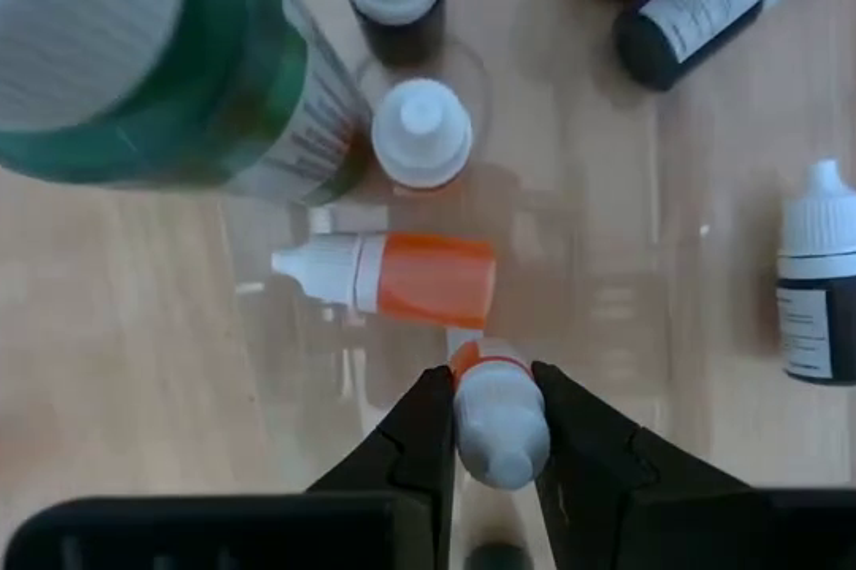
Suppose a detector swapped the horizontal pixel positions of the white cap at (335, 269) and the whitish cap at (496, 421), with x growing rightward. Would the x-value it gives the white cap at (335, 269) be too large or too small?
Answer:
too large
If the two objects switched spots, which would shift right in the camera's view, the white cap at (335, 269) or the whitish cap at (496, 421)?
Answer:
the white cap
Dragging both straight at the camera, does the whitish cap at (496, 421) reach it after the white cap at (335, 269)?
Answer:
no
Rotate this image 180 degrees: would the white cap at (335, 269) then appear lower than the whitish cap at (496, 421)?
Answer:
yes
In a depth map where nearer surfaces are rendered brighter, which of the white cap at (335, 269) or the whitish cap at (496, 421) would appear darker?
Answer:
the white cap
